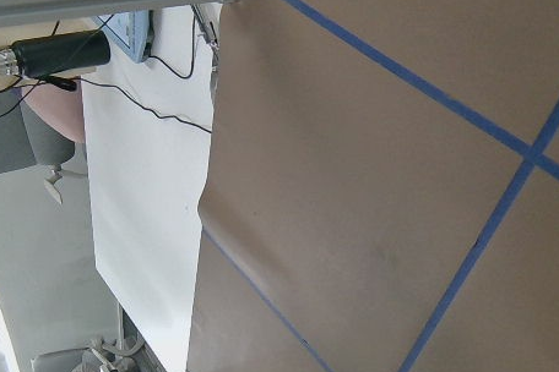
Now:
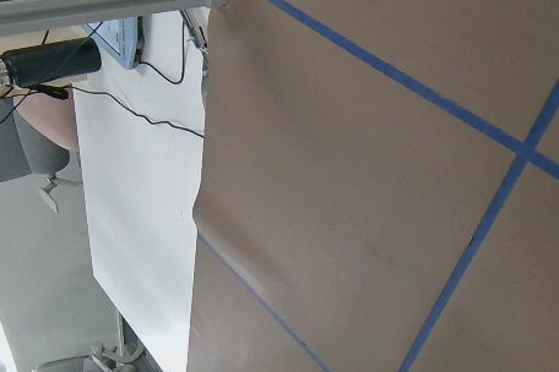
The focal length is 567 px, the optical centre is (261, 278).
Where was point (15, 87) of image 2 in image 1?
[24, 77]
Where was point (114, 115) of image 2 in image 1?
[122, 108]
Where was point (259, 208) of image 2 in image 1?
[264, 205]
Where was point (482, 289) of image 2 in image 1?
[485, 291]
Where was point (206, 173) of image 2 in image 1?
[213, 168]
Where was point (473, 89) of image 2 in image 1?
[483, 92]
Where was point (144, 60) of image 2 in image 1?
[153, 54]
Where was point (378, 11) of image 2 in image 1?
[390, 11]
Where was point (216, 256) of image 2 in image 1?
[220, 251]
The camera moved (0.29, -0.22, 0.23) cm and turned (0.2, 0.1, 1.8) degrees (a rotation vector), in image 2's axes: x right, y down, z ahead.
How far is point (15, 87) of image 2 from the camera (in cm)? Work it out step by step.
Same point in image 1: (24, 77)
Lens distortion: small
Without the rotation = (24, 77) rotated by (-0.2, -0.1, -1.8) degrees = (17, 87)
Shift in x = 17 - 15 = 2 px, too small to triangulate
Depth by eye ≈ 118.1 cm
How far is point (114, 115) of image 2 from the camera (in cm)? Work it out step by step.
Same point in image 1: (122, 108)
Lens distortion: small
Without the rotation = (122, 108) rotated by (-0.2, -0.1, -1.8) degrees = (116, 115)
Shift in x = 116 - 114 = 2 px, too small to triangulate
Depth by eye ≈ 124.0 cm
